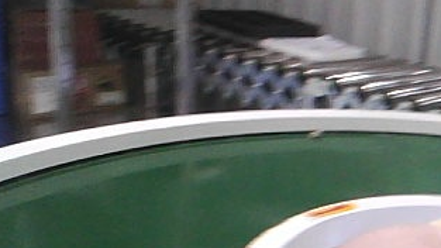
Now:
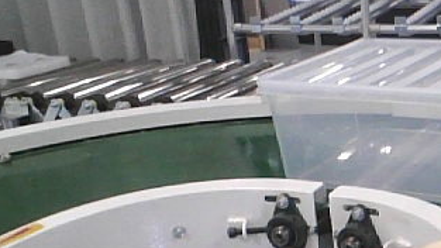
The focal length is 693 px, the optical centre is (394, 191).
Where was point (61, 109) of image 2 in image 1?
[353, 96]
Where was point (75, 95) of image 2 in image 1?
[364, 86]
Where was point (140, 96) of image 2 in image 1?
[419, 99]
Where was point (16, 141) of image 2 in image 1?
[324, 121]
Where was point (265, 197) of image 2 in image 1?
out of view
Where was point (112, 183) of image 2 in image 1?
[402, 179]
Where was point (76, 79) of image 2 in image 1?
[366, 72]
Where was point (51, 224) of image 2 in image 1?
[361, 206]
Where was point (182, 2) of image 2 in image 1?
out of view
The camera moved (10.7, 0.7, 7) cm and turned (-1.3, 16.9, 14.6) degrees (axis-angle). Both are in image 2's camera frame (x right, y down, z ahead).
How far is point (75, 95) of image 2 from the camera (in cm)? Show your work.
In image 1: (364, 86)
Lens distortion: small
Corrected for the turn = (364, 86) rotated by (1.3, -16.9, -14.6) degrees = (122, 102)
Disparity in x = 122 - 75 = 47 px
Pixels from centre = 122 - 394 = -272 px
Depth = (focal length × move right - pixels from centre × move ahead) / disparity = (693 × 10.7 - (-272) × 7) / 47 = (7415.1 - (-1904)) / 47 = 9319.1 / 47 = 198.3 cm
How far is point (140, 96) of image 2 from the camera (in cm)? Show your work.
In image 1: (419, 99)
Lens distortion: small
Corrected for the turn = (419, 99) rotated by (1.3, -16.9, -14.6) degrees = (185, 102)
Disparity in x = 185 - 140 = 45 px
Pixels from centre = 185 - 394 = -209 px
Depth = (focal length × move right - pixels from centre × move ahead) / disparity = (693 × 10.7 - (-209) × 7) / 45 = (7415.1 - (-1463)) / 45 = 8878.1 / 45 = 197.3 cm
